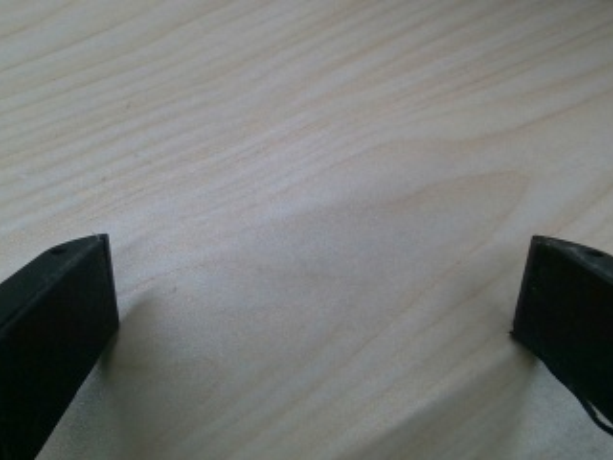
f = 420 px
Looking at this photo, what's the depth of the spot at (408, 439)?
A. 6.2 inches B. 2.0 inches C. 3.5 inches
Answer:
C
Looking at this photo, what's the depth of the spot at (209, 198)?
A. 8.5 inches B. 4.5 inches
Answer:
B
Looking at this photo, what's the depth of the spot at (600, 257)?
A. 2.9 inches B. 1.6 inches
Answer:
A
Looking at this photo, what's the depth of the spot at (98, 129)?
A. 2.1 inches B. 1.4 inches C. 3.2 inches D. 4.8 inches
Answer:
D
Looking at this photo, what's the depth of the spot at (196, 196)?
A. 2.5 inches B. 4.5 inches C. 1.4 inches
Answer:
B
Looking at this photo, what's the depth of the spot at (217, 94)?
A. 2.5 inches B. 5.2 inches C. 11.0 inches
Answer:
B
